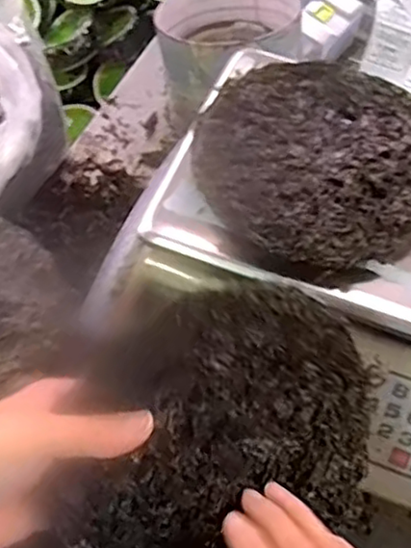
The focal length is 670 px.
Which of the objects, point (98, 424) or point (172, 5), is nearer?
point (98, 424)

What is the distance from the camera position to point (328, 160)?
0.536 meters

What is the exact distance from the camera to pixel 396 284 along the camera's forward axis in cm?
51.4

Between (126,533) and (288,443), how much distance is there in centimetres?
10.3

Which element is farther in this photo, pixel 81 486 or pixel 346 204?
pixel 346 204

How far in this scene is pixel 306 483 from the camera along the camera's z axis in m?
0.395

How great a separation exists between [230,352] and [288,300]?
0.042m

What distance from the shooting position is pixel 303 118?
1.855 ft

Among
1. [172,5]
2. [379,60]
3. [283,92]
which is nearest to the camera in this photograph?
[283,92]

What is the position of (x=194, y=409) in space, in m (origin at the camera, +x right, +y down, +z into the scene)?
(-0.006, 0.072, 0.353)

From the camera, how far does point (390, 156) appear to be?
53.1cm

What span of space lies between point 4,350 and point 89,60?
1430mm

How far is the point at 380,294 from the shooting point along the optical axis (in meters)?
0.515

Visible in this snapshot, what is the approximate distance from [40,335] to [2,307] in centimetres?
3.7

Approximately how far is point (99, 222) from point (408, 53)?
54.3 cm

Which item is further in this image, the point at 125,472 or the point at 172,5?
the point at 172,5

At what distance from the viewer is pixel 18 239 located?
465mm

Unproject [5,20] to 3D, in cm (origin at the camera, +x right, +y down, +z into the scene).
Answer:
(-25.0, -31.6, 83.8)

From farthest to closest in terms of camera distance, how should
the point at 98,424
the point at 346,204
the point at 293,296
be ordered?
1. the point at 346,204
2. the point at 293,296
3. the point at 98,424

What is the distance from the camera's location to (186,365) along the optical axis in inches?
13.58

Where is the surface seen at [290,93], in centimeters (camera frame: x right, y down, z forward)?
(7.3, -15.6, 57.7)

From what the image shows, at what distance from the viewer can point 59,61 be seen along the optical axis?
167.3 centimetres

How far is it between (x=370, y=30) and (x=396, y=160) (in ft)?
1.799
